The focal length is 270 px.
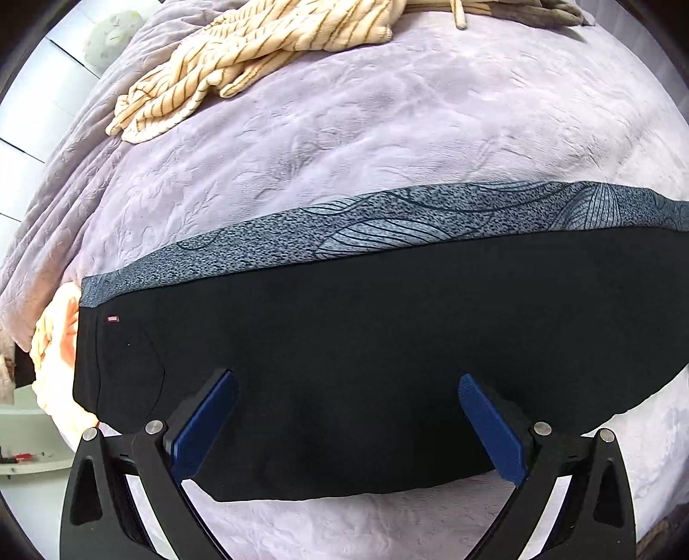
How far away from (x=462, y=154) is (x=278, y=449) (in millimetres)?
219

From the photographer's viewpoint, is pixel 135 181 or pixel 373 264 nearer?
pixel 373 264

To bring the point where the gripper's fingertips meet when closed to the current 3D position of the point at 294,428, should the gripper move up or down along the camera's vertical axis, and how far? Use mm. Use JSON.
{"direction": "down", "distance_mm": 41}

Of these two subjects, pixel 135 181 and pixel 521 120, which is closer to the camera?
pixel 521 120

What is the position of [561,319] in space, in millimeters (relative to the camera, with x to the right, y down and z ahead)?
(115, 14, 108)

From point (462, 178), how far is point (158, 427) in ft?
0.632

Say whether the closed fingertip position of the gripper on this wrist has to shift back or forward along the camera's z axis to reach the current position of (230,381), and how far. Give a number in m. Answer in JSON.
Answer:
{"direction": "back", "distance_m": 0.030}

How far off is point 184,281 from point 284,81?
0.220 meters

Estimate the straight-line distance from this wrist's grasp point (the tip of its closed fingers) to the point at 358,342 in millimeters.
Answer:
13

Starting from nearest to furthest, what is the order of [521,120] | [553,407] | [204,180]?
[553,407], [521,120], [204,180]

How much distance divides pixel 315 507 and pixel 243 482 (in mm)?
50

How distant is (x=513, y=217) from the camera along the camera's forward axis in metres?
0.130

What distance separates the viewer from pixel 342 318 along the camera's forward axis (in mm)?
140

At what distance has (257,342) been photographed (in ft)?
0.495

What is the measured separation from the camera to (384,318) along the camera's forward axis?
13.4 centimetres

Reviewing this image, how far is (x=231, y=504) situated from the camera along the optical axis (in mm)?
146

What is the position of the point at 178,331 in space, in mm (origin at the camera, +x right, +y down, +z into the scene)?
(-127, 29, 171)

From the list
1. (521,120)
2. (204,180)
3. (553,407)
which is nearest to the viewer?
(553,407)

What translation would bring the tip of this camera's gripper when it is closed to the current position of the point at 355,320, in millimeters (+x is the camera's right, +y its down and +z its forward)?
(5, -21, 8)

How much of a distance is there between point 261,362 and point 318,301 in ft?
0.165

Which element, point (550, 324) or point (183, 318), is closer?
point (550, 324)

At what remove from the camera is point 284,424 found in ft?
0.447

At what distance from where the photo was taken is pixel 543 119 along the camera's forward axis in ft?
0.437

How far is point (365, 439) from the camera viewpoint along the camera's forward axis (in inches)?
4.87

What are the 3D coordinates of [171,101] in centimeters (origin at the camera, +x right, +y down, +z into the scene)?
(-25.4, -27.8, 24.4)

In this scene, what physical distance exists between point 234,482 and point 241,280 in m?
0.140

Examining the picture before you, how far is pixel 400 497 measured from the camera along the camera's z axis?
120mm
